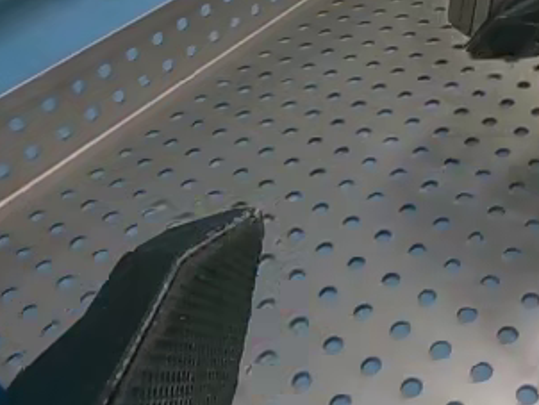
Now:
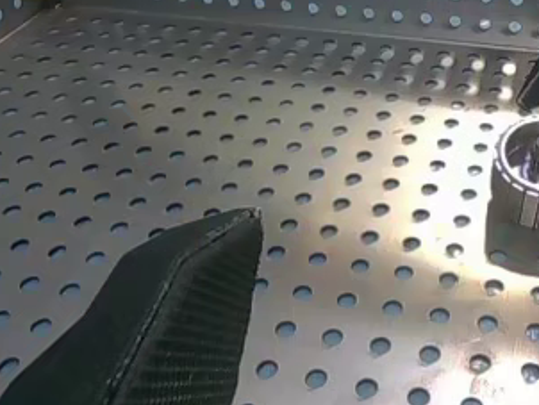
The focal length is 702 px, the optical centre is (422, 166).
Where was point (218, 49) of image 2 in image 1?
out of view
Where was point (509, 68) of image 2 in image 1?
out of view
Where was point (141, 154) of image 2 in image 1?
hidden
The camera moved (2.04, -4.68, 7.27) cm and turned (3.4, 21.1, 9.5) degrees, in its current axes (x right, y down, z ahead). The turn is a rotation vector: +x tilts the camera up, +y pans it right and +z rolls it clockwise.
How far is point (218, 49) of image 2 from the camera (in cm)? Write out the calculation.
Same point in image 1: out of view, so can't triangulate
Depth: about 34.1 cm
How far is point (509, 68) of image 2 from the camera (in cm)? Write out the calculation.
Same point in image 1: out of view, so can't triangulate
Depth: about 32.8 cm
